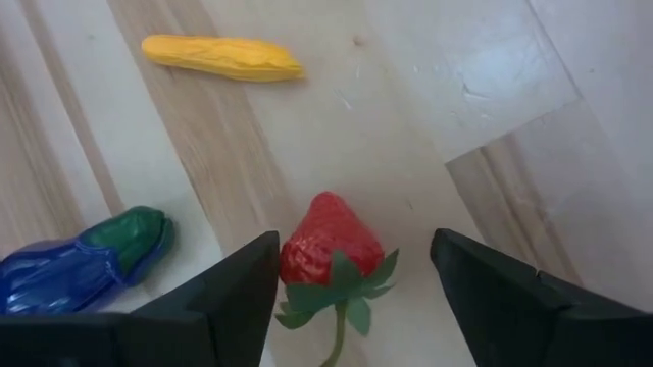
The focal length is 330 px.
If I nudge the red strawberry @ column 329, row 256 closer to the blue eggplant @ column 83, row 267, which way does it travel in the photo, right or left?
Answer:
left
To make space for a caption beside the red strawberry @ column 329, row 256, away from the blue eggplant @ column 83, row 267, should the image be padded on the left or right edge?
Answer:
right
